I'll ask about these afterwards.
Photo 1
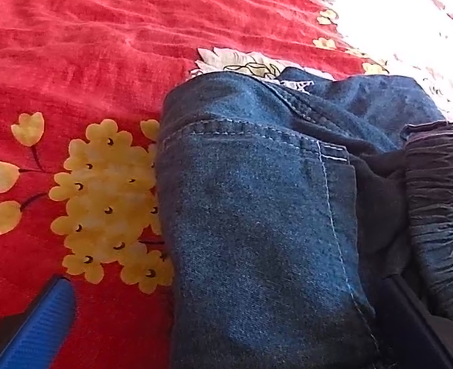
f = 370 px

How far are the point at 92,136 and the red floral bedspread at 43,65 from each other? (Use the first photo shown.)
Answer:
About 6.4 centimeters
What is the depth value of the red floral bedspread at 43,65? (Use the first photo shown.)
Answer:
About 19.4 centimeters
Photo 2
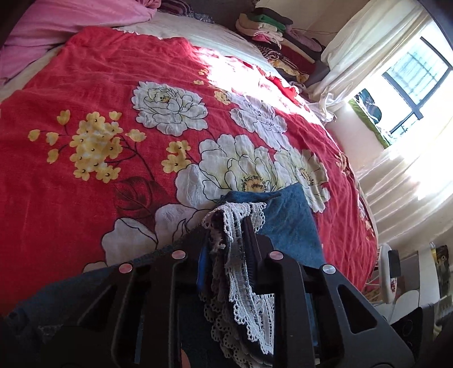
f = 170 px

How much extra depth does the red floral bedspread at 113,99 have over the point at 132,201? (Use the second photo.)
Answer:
About 3.1 centimeters
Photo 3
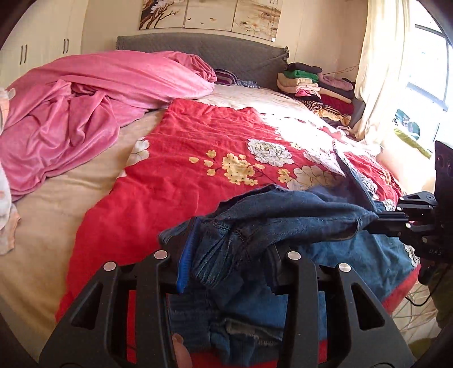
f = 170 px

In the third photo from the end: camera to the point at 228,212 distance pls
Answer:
About 11.4 centimeters
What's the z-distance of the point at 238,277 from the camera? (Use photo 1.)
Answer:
About 10.2 centimeters
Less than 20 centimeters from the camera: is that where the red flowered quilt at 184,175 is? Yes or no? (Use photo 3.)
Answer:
No
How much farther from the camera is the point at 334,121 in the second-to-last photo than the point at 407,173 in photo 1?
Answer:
128.9 centimeters
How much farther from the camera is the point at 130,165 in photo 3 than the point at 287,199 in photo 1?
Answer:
15.6 centimeters
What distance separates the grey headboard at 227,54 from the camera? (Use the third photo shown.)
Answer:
About 165.9 centimeters
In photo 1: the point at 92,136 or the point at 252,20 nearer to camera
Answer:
The point at 92,136
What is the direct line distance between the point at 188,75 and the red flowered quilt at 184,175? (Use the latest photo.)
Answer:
About 62.5 centimeters
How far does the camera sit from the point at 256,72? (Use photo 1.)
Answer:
About 23.0 centimeters
